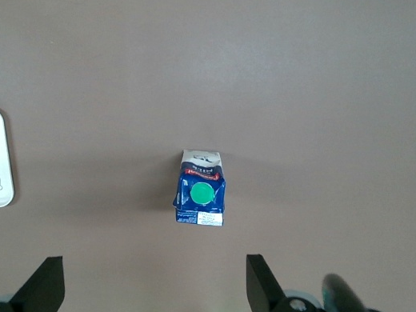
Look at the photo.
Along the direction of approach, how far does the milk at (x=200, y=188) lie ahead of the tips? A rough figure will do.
Roughly 29 centimeters.

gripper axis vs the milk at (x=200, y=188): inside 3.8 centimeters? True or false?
False.

